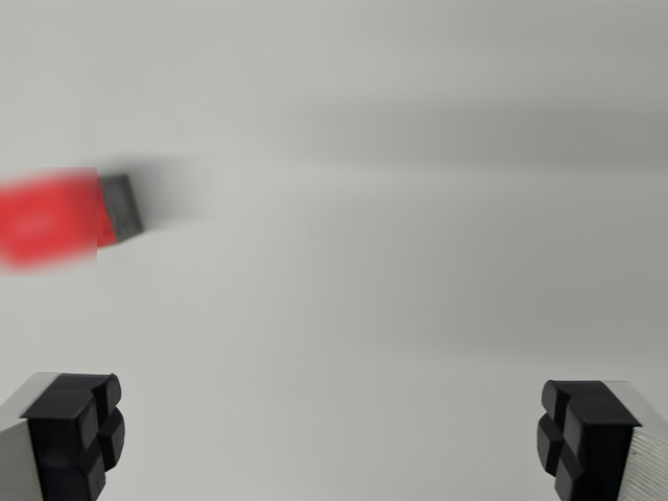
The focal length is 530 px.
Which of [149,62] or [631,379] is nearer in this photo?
[149,62]

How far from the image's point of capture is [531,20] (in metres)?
0.422

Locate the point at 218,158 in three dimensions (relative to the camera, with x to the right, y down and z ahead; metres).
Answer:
(-0.105, -0.080, 0.448)

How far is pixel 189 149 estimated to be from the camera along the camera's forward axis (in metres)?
0.448

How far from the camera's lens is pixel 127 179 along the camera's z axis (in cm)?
45.1

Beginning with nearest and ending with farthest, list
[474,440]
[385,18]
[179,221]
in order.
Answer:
[385,18], [179,221], [474,440]

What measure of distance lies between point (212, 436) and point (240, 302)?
5.24 inches

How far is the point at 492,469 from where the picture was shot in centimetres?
49.3

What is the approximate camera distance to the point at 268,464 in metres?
0.498

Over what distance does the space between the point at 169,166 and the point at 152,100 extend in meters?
0.055

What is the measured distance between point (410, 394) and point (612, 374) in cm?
17.9

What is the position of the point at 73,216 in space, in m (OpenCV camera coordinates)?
(-0.179, -0.024, 0.354)

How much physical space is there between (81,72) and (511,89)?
352mm

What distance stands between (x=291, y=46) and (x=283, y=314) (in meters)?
0.227

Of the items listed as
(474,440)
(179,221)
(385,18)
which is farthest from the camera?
(474,440)

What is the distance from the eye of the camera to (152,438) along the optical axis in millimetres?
496

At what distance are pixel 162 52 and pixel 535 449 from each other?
0.475m

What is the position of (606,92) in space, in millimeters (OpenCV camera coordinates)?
(214, -129, 431)

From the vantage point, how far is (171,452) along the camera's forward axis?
0.498m

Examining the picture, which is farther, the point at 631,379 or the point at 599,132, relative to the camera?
the point at 631,379

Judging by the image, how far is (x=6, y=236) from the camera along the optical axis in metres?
0.356

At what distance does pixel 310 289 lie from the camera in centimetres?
46.7
